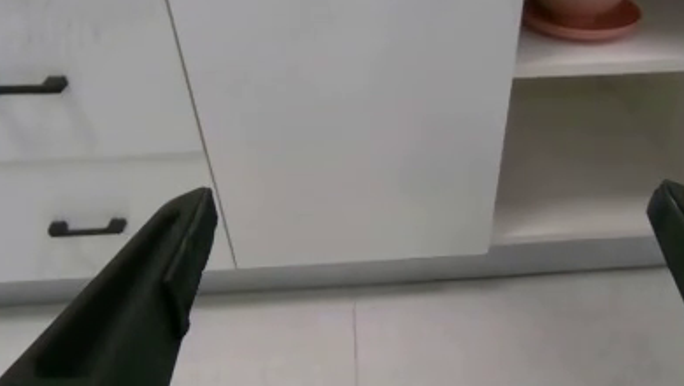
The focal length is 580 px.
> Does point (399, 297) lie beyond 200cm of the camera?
no
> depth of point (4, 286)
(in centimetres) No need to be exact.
Point (4, 286) sits about 95cm away.
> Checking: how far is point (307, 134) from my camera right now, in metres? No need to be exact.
I'd say 0.73m.
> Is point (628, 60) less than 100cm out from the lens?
yes
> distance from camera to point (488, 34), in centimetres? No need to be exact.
65cm, roughly.
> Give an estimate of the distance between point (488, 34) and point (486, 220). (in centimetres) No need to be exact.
Roughly 27cm in a straight line.
